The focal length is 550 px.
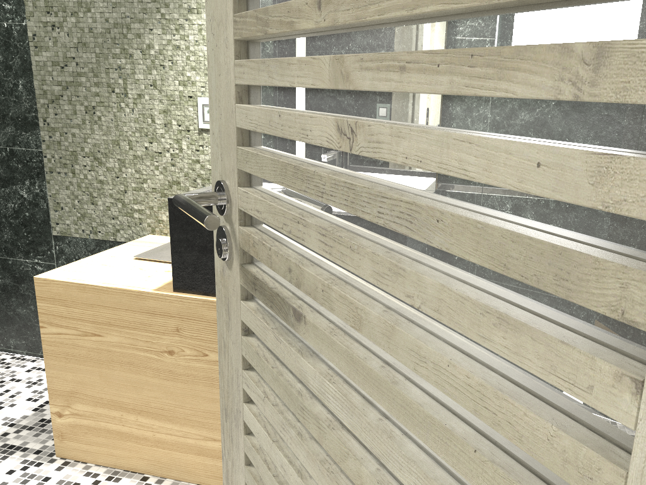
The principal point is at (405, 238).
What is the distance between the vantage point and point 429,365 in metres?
0.51

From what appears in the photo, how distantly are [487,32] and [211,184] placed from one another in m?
2.18

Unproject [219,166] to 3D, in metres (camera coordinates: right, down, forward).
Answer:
(-0.32, -0.13, 0.96)

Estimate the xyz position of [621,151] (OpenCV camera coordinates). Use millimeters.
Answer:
(138, -56, 353)

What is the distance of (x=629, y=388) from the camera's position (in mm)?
342

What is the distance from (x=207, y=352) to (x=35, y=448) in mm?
946

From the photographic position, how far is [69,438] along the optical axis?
208 cm

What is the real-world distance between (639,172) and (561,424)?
0.19m

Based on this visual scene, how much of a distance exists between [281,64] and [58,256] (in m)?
2.50

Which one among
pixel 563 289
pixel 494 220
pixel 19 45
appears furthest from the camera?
pixel 19 45

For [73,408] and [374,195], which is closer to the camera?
[374,195]

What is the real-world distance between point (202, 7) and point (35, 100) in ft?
3.09

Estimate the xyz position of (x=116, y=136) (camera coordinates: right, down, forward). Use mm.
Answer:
(-1286, -452, 2452)

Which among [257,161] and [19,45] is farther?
[19,45]

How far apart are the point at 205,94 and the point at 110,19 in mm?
516

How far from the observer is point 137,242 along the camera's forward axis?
2.40 metres

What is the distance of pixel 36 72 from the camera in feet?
8.06

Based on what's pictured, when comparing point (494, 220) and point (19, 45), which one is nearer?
point (494, 220)

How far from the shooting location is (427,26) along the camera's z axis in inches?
19.5

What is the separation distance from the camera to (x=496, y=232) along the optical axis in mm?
422

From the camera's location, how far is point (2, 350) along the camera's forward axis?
2.88 metres

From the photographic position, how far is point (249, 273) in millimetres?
895

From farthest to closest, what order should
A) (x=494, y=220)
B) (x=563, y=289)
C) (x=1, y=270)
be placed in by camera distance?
(x=1, y=270) > (x=494, y=220) > (x=563, y=289)
